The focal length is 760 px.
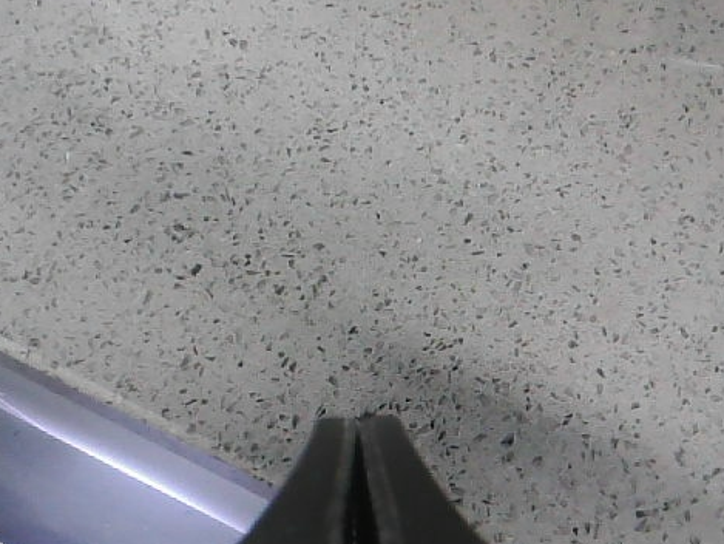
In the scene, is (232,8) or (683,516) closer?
(683,516)

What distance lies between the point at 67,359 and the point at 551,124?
0.535ft

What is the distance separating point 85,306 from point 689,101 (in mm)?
201

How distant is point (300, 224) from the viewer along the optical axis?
0.739ft

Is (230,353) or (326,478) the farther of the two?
(230,353)

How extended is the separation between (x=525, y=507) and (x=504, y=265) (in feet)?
0.227

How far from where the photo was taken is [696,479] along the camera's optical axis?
20.4 cm

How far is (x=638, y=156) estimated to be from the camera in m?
0.245

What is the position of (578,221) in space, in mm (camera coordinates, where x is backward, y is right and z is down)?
(-233, 66, -15)

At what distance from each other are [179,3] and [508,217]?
129mm

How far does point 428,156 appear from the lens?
23.9 centimetres

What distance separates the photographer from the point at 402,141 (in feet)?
0.787

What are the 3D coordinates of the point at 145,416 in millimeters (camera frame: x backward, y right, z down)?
(-200, -57, 38)

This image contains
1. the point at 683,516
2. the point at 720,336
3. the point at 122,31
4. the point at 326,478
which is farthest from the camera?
the point at 122,31

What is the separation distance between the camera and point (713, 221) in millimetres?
237

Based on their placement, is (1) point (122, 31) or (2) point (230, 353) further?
(1) point (122, 31)

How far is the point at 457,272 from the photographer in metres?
0.223

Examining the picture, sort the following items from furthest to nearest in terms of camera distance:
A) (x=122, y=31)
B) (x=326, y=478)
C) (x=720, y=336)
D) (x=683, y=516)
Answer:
(x=122, y=31)
(x=720, y=336)
(x=683, y=516)
(x=326, y=478)

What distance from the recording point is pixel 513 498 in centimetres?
19.8

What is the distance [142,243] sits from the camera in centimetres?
21.9

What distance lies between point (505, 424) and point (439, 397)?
0.019m

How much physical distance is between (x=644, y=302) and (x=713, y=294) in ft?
0.071

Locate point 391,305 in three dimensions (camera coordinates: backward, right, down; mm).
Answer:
(-217, 8, 10)
